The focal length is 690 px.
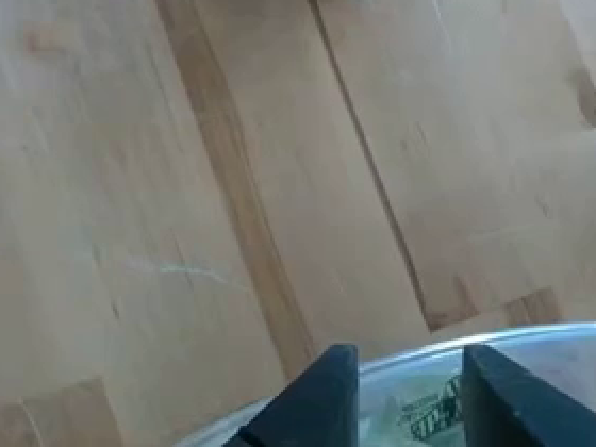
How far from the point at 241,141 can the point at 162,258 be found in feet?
0.129

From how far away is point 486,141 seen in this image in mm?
212

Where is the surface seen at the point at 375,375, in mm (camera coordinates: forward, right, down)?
(171, 20, 38)

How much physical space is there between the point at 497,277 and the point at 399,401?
5.3 cm

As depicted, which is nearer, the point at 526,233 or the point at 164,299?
the point at 164,299

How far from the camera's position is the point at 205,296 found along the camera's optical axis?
0.604ft

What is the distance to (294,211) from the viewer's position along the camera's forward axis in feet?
0.638

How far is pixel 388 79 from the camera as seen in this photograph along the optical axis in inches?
8.27

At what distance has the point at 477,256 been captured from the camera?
0.203m

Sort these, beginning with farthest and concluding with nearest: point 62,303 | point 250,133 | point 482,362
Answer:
point 250,133, point 62,303, point 482,362

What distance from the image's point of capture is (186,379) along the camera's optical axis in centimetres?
17.8

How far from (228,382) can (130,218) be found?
50 millimetres

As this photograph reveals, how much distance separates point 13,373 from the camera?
171 mm

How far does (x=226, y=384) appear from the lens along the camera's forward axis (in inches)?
7.08

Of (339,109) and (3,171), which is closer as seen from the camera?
(3,171)

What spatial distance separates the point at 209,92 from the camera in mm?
198

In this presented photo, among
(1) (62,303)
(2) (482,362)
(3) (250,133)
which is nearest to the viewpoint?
(2) (482,362)

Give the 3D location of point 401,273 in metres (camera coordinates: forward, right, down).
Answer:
(0.197, 0.030, 0.014)

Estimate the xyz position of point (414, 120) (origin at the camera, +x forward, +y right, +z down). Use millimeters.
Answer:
(209, 35, -31)

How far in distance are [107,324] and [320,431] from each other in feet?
0.377

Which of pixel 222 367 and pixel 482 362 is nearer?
pixel 482 362

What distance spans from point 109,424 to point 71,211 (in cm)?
5.4
